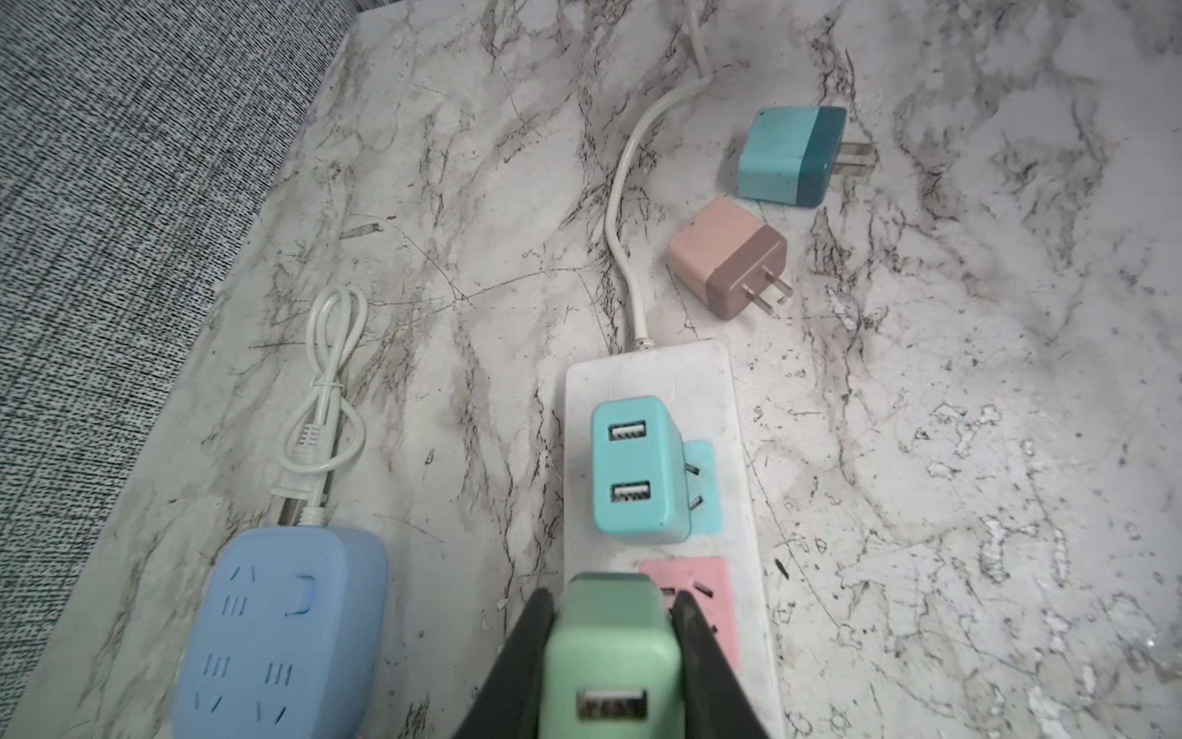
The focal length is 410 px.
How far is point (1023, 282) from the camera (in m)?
0.179
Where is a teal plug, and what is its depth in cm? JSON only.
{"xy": [794, 147], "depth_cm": 20.4}
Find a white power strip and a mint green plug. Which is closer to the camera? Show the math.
White power strip: pixel (683, 373), depth ≈ 17.6 cm
Mint green plug: pixel (613, 650), depth ≈ 7.0 cm
Compare the depths: 7.0 < 17.6
Closer: mint green plug
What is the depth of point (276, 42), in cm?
42.3
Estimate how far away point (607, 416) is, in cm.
13.0
